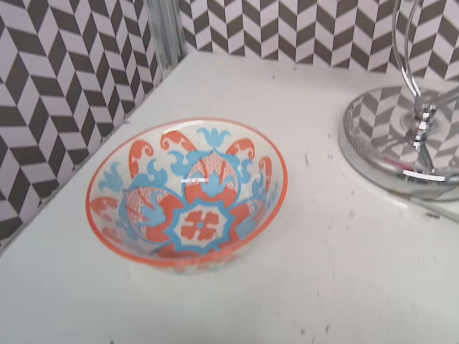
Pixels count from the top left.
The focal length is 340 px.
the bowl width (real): 12.4 cm
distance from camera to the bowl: 26.7 cm
